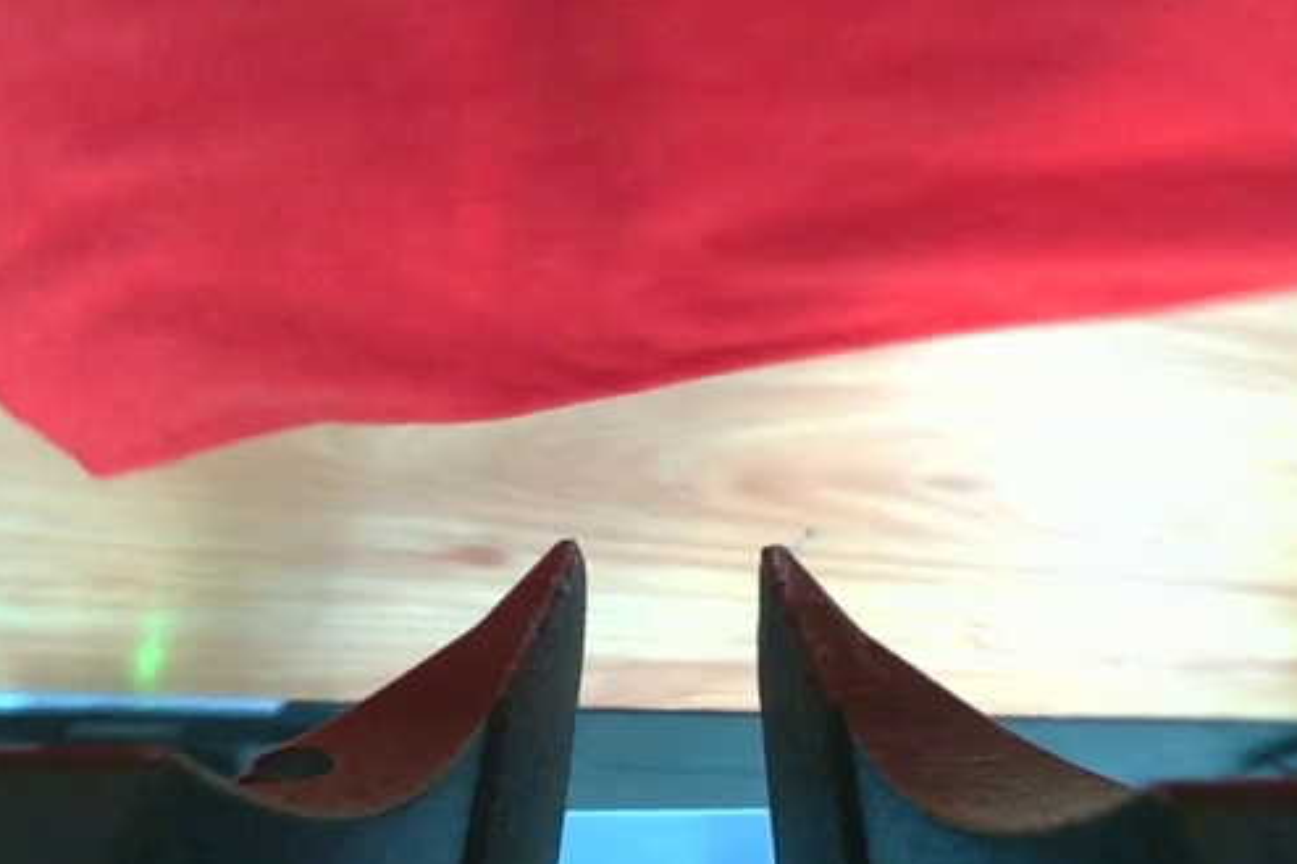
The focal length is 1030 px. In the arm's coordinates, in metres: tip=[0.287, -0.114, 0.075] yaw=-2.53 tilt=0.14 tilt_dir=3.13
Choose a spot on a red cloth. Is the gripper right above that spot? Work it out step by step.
Red cloth: at (248, 114)
Spot straight below the gripper: (632, 259)
Gap right in the picture ≈ -0.057 m
Gap up in the picture ≈ 0.035 m
Picture right, in the arm's axes = (cos(yaw), sin(yaw)) = (cos(-2.53), sin(-2.53)) = (-0.819, -0.574)
Picture up, in the arm's axes = (-sin(yaw), cos(yaw)) = (0.574, -0.819)
Move = gap right × picture right + gap up × picture up = -0.057 × (-0.819, -0.574) + 0.035 × (0.574, -0.819) = (0.067, 0.004) m
New position = tip + move = (0.287, -0.114) + (0.067, 0.004) = (0.354, -0.110) m
Length of the move = √(0.067² + 0.004²) = 0.067 m
Lined up (within 0.02 m)? 0.067 ≥ 0.02, so no
